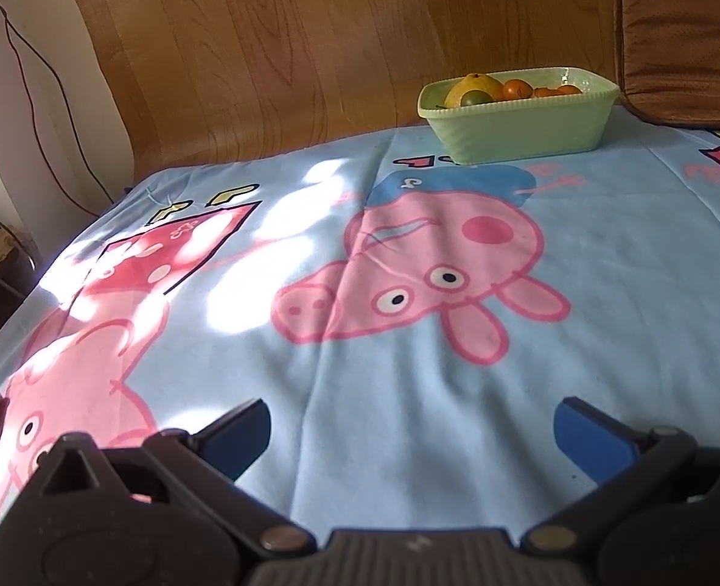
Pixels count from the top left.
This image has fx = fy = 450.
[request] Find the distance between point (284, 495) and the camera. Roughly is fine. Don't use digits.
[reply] One hundred sixty-eight millimetres
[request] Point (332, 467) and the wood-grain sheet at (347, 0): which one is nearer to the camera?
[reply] Point (332, 467)
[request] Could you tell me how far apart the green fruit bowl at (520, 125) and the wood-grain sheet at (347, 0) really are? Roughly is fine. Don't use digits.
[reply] Two hundred ninety millimetres
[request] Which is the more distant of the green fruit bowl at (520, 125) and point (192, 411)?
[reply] The green fruit bowl at (520, 125)
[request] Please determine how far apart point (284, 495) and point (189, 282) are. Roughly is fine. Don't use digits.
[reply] Two hundred five millimetres
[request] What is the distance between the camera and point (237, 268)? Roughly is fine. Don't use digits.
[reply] Three hundred nineteen millimetres
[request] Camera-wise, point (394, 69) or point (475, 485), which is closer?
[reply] Point (475, 485)
